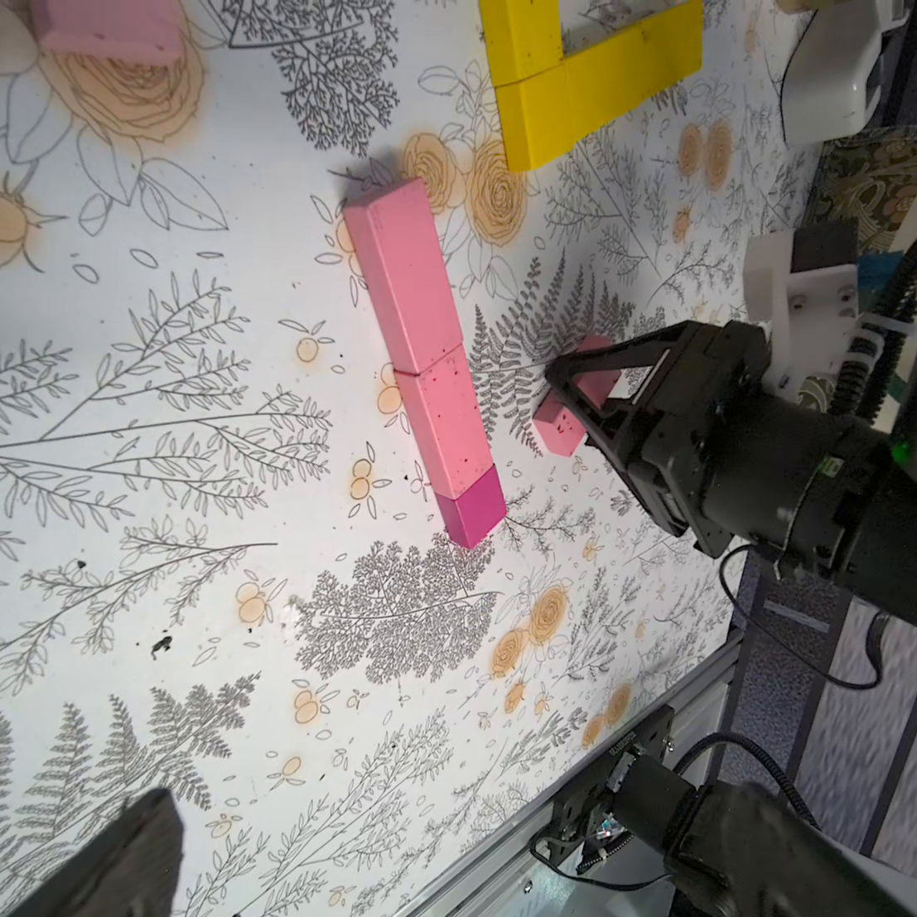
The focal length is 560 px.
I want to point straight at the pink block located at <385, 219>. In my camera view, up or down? up
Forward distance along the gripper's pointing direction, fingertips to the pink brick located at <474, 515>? about 17.1 centimetres
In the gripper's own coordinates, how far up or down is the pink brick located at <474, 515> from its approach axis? down 4.1 centimetres
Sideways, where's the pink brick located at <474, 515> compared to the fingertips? right 1.4 centimetres
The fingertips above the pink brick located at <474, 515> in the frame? no
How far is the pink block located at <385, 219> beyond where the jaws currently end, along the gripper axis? about 14.9 centimetres
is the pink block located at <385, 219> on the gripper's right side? no
